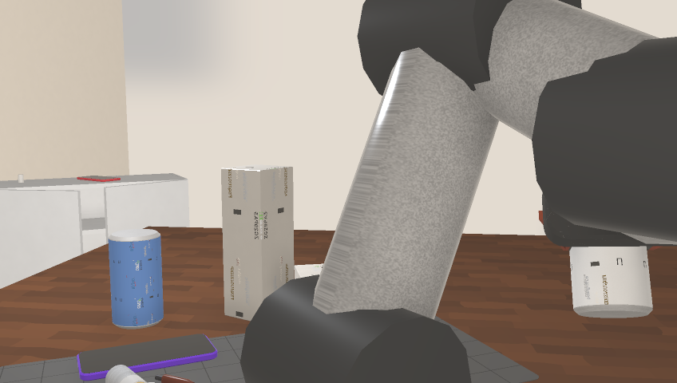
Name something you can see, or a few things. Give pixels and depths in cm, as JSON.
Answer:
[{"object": "plug", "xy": [172, 379], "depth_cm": 63.5}, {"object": "can", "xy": [136, 278], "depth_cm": 79.8}, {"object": "phone", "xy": [146, 356], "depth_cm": 69.6}, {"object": "box", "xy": [255, 234], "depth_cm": 81.7}]

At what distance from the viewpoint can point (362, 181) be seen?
414 millimetres

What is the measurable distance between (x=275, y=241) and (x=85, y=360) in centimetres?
27.5

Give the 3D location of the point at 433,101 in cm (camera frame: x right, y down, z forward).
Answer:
(6.1, -5.8, 40.0)

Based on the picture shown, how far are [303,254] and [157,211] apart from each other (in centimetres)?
103.3

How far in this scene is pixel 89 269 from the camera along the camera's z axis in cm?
111.9

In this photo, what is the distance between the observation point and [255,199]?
810 millimetres

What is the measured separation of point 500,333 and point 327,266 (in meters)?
0.46

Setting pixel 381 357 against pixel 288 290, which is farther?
pixel 288 290

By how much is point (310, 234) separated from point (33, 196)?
0.98 metres

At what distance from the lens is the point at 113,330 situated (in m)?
0.80

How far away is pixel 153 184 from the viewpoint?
2092 mm

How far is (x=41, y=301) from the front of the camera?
92.9 centimetres

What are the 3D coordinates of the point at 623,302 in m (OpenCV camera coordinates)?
(0.245, 0.095, 0.532)

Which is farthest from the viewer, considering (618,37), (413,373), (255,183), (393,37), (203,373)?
(255,183)

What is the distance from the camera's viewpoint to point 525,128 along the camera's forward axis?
37.7 cm

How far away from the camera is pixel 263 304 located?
440 mm

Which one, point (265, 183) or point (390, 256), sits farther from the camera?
point (265, 183)
